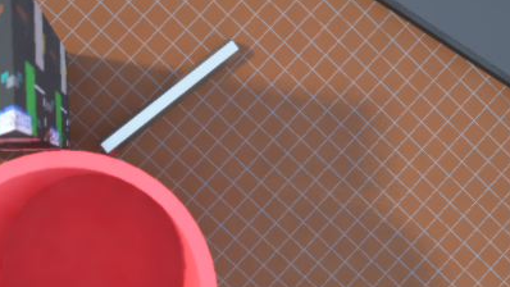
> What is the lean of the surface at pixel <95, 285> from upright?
90°
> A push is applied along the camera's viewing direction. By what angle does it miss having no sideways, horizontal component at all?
10°
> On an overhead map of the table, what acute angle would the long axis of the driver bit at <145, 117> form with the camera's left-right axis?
39°
